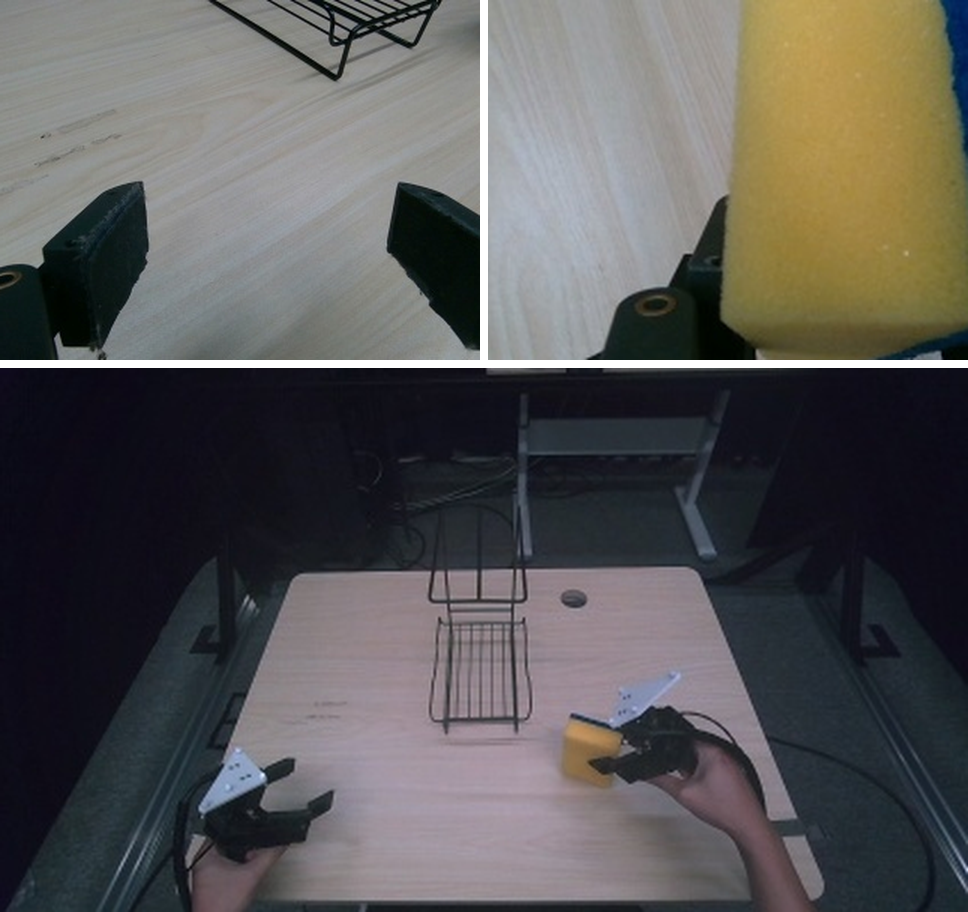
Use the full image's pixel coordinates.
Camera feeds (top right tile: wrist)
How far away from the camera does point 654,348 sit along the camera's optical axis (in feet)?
0.213

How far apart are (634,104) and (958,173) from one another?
0.508 ft

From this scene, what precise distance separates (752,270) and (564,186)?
0.140 metres

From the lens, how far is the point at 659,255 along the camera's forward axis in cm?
17.4

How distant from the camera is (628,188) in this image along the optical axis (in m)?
0.184

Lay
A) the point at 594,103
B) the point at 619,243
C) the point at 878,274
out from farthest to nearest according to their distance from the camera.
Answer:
the point at 594,103 > the point at 619,243 > the point at 878,274

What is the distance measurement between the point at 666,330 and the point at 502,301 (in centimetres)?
12.7

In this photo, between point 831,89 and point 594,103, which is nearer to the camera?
point 831,89

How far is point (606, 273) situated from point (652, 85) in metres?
0.075

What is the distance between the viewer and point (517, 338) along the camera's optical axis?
16.9 centimetres

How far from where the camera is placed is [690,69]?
0.198 meters

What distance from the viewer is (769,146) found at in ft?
0.210

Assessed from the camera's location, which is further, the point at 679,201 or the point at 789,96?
the point at 679,201

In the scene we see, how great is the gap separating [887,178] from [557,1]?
197mm

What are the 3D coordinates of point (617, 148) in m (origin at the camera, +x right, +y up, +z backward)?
(-0.041, 0.012, -0.190)

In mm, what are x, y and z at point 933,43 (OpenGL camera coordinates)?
(27, 18, -61)

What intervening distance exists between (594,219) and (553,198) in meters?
0.018

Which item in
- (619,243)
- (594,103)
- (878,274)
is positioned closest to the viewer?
(878,274)

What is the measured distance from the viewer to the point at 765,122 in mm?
65

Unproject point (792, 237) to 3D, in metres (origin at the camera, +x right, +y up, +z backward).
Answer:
(0.008, -0.007, -0.060)

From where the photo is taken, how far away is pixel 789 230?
0.199 feet

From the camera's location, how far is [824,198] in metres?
0.060

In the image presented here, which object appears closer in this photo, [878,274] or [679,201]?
[878,274]
